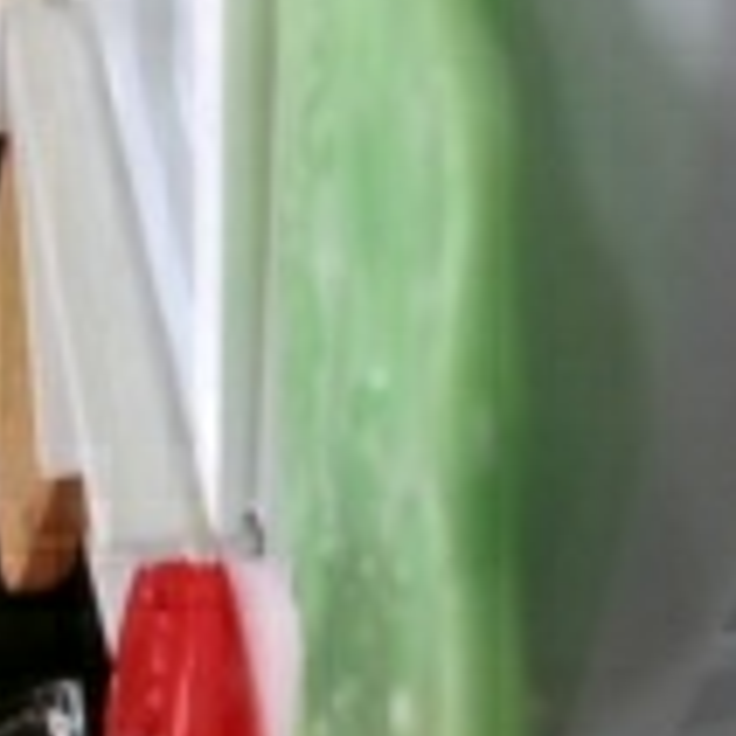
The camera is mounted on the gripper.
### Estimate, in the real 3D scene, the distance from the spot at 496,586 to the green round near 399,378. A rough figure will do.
Approximately 1 cm.

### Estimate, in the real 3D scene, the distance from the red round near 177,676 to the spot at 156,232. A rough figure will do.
Approximately 6 cm.

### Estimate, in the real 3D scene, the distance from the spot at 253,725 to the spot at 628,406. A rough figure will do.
Approximately 10 cm.

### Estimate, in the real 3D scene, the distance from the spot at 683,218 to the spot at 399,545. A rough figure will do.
Approximately 2 cm.

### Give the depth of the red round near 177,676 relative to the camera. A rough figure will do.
Approximately 14 cm.

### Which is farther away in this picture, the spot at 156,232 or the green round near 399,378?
The spot at 156,232.

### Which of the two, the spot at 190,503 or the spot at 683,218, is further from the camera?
The spot at 190,503.

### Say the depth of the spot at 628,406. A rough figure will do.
Approximately 5 cm.

